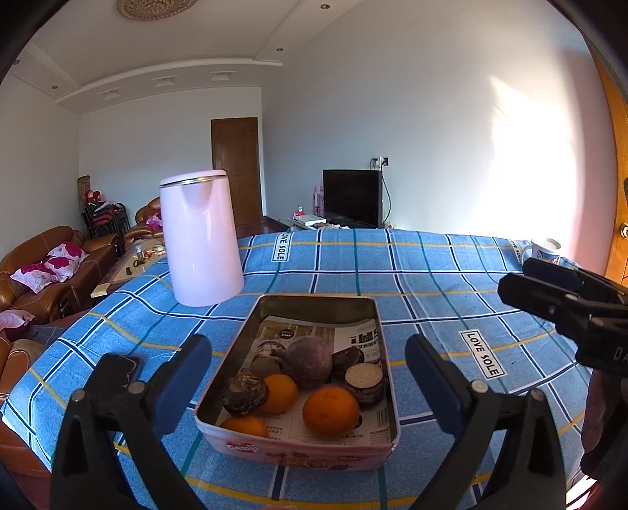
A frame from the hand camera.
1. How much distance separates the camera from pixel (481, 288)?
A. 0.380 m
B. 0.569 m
A
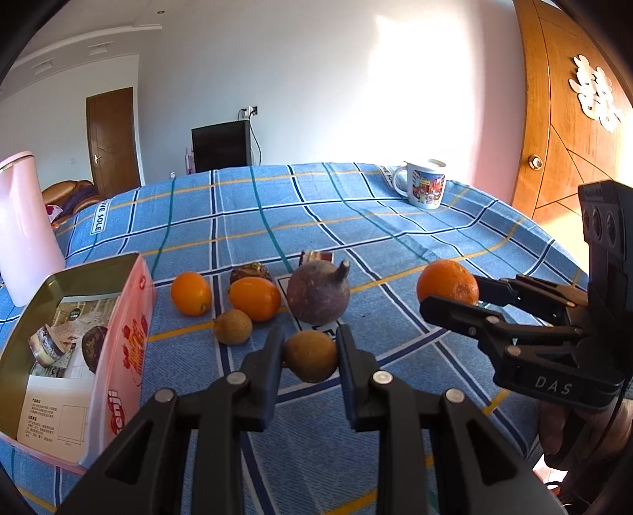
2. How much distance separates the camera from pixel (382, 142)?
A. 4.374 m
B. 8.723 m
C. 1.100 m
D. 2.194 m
C
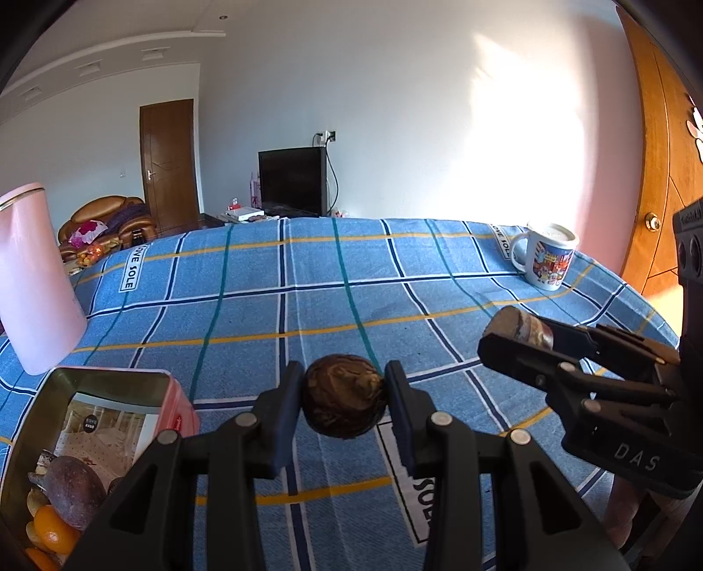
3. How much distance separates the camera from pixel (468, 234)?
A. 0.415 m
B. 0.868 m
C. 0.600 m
A
